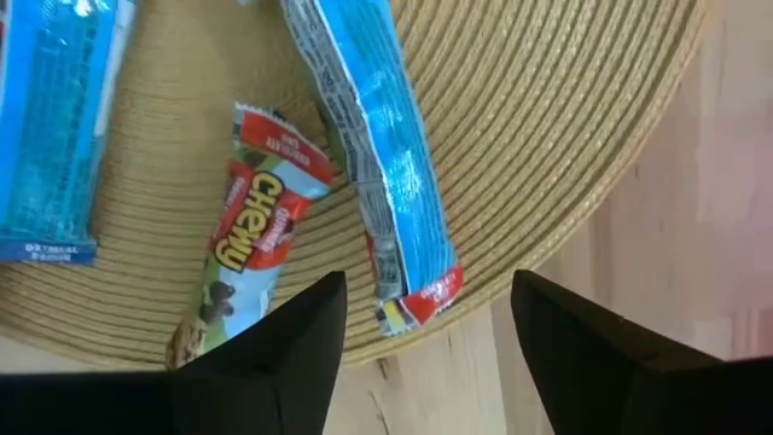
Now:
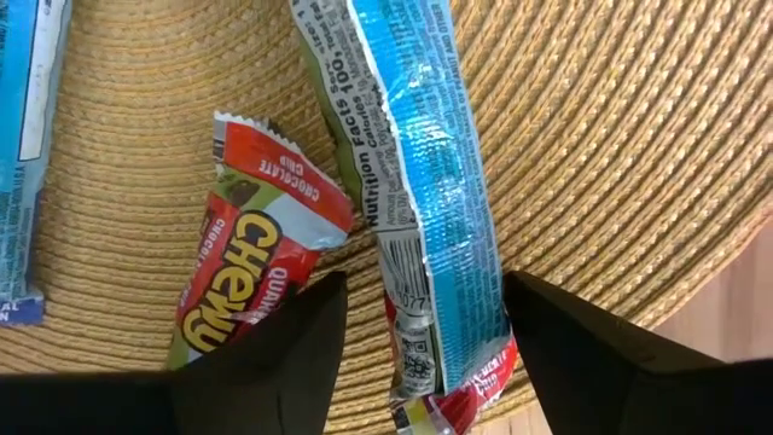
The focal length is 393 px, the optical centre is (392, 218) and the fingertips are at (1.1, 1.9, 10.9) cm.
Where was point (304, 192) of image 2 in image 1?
[299, 159]
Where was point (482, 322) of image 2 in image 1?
[431, 244]
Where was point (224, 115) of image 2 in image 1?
[241, 106]
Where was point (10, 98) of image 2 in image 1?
[91, 91]
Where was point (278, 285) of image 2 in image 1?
[282, 221]
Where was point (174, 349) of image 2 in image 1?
[208, 270]
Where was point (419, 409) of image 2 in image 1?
[393, 306]
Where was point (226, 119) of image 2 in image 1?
[243, 108]
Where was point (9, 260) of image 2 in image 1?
[80, 211]
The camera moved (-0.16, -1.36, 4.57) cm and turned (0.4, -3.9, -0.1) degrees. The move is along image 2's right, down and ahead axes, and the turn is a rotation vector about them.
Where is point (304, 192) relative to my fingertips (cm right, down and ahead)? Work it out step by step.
Match in image 1: (299, 159)
Lens distortion: small
Corrected for the turn = (299, 159) rotated by (-0.4, 3.9, 0.1) degrees = (327, 162)
Disparity in y = 162 − 192 = -30 px
Pixels from centre = 162 − 218 = -56 px
Depth = (focal length × move down − pixels from centre × move ahead) ÷ disparity = (393 × (-1.36) − (-56) × 4.57) ÷ (-30) = (-534.48 − (-255.92)) ÷ (-30) = -278.56 ÷ (-30) = 9.3 cm
Right of the camera = (x − centre x) × depth ÷ focal length = (304 − 392) × 9.3 ÷ 393 = -2.1 cm
Down from the camera = (y − centre y) × depth ÷ focal length = (192 − 218) × 9.3 ÷ 393 = -0.6 cm
Offset = (right, down, depth) − fingertips = (-2.1, -0.6, 9.3) − (1.1, 1.9, 10.9) = (-3.2, -2.5, -1.6) cm
Between the fingers? no
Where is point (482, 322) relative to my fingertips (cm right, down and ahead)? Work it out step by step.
Match in image 1: (431, 244)
Lens distortion: small
Corrected for the turn = (431, 244) rotated by (-0.4, 3.9, 0.1) degrees = (458, 247)
Disparity in y = 247 − 322 = -75 px
Pixels from centre = 247 − 218 = 29 px
Depth = (focal length × move down − pixels from centre × move ahead) ÷ disparity = (393 × (-1.36) − 29 × 4.57) ÷ (-75) = (-534.48 − 132.53) ÷ (-75) = -667.01 ÷ (-75) = 8.9 cm
Right of the camera = (x − centre x) × depth ÷ focal length = (482 − 392) × 8.9 ÷ 393 = 2.0 cm
Down from the camera = (y − centre y) × depth ÷ focal length = (322 − 218) × 8.9 ÷ 393 = 2.4 cm
Offset = (right, down, depth) − fingertips = (2.0, 2.4, 8.9) − (1.1, 1.9, 10.9) = (0.9, 0.5, -2.0) cm
Between the fingers? yes
